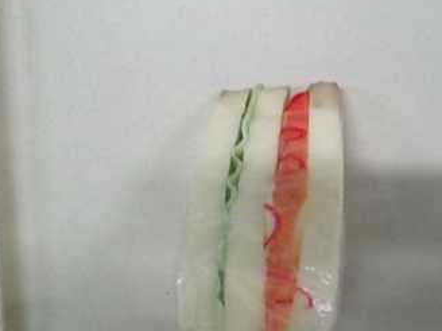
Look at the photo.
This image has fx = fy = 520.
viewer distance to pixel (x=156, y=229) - 23 cm
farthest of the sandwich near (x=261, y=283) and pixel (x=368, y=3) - Pixel (x=368, y=3)
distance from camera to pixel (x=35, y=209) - 23 cm
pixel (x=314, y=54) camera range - 20 cm
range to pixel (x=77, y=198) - 23 cm
